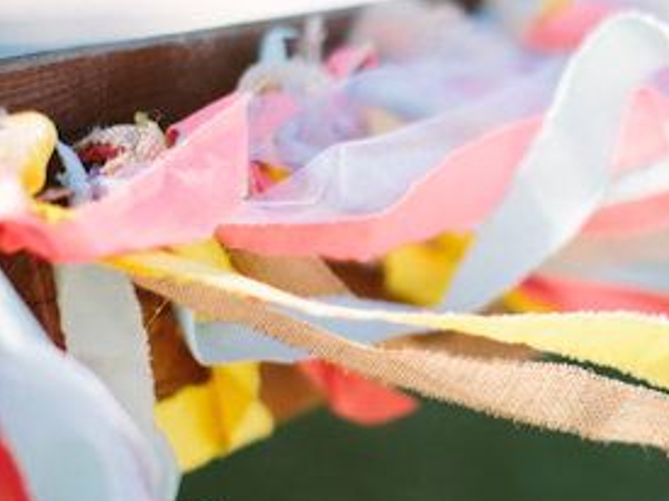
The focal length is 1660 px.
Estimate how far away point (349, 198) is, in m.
0.577
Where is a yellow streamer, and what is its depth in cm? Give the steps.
Location: (215, 397)
Edges: (210, 460), (215, 241)
Size in pixels = sqrt((215 - 210)**2 + (460 - 241)**2) = 219 px
Physical size ~ 7.9 cm
Distance = focal length * physical size / size in pixels = 1660 * 7.9 / 219 = 59.9 cm
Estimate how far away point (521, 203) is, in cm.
58.1
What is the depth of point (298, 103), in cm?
61.2
